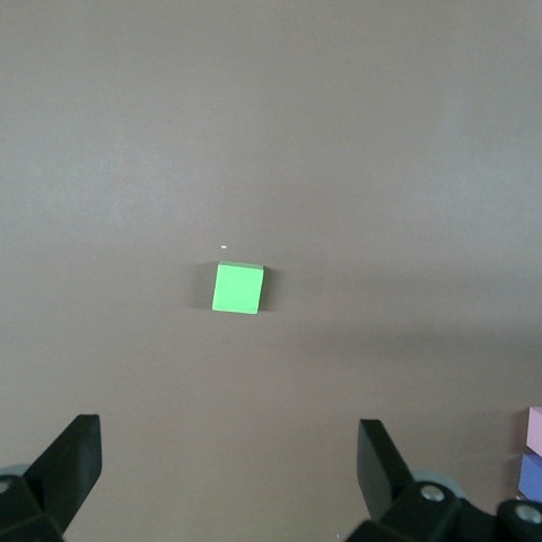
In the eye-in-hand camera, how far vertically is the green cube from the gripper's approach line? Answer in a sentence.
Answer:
The green cube is 7 millimetres up.
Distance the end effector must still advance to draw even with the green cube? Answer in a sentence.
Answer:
I'd say 411 millimetres.
